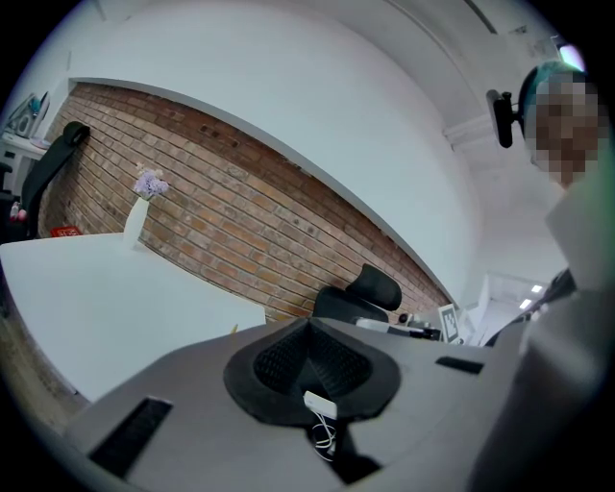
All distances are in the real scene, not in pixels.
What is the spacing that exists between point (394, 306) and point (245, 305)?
2.576 feet

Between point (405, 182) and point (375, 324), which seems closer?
point (375, 324)

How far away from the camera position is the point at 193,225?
0.559 metres

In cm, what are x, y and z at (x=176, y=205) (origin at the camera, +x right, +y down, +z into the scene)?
(-60.3, -19.1, 52.0)

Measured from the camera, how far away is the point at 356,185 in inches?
25.13

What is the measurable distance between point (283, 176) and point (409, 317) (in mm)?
720

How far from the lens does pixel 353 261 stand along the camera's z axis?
0.848m

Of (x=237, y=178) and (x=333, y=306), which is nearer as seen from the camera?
(x=237, y=178)

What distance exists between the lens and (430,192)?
2.846 ft

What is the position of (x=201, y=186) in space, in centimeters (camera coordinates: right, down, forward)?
(-48.6, -27.4, 55.1)

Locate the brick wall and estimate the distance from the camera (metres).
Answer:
(240, 210), 0.622 metres

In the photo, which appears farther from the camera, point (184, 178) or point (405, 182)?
point (405, 182)

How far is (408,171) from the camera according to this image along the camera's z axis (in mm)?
761

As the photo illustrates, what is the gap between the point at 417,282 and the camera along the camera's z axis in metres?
1.120

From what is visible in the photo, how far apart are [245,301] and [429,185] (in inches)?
56.11

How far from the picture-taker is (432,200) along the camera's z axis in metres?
0.883

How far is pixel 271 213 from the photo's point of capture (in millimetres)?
668

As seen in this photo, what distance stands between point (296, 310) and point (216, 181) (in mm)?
774
